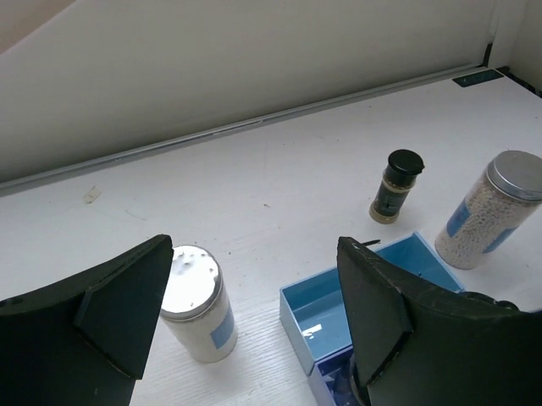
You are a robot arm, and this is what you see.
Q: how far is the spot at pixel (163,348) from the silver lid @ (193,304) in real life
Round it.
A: Around 6 in.
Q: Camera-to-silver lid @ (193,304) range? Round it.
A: Around 9 in.
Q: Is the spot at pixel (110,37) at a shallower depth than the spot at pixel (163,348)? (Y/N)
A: N.
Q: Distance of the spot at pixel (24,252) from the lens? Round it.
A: Around 17 in.
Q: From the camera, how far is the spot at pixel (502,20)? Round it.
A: Around 27 in.
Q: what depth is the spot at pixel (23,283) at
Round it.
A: Around 16 in.
